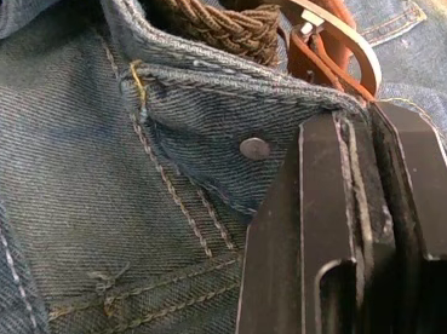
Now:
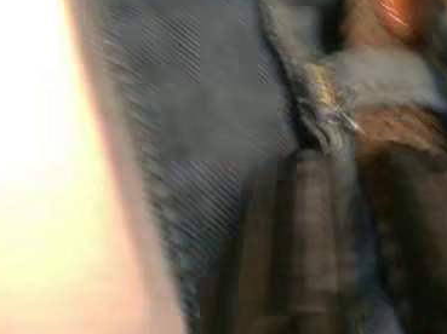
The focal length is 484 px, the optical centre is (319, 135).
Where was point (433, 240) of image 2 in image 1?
on the gripper
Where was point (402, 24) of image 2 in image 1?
out of view
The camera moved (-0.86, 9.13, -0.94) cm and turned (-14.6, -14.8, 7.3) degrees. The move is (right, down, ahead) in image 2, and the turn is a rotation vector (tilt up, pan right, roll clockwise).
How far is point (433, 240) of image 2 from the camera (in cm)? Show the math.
Match in image 1: it moves with the camera, so can't triangulate
Depth by eye ≈ 6.4 cm
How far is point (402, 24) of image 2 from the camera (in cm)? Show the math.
Match in image 1: out of view, so can't triangulate
Depth by eye ≈ 11.1 cm
